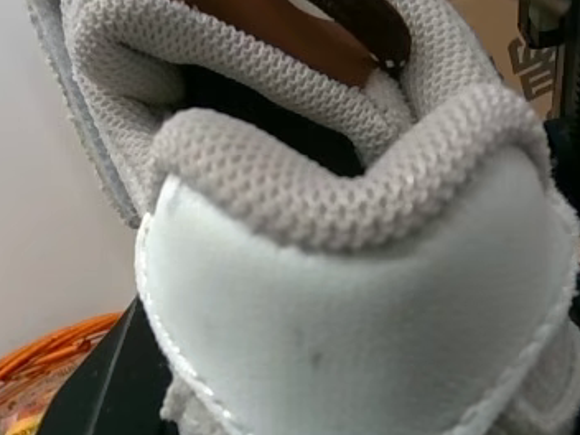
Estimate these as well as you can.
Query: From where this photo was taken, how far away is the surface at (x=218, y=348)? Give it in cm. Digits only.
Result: 6
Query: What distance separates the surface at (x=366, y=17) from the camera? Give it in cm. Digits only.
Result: 7
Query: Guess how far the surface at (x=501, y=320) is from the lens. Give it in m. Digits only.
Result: 0.06
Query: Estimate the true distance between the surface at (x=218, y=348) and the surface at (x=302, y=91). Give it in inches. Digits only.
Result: 1
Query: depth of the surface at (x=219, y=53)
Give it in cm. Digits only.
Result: 7
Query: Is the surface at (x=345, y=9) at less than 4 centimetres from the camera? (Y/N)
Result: N
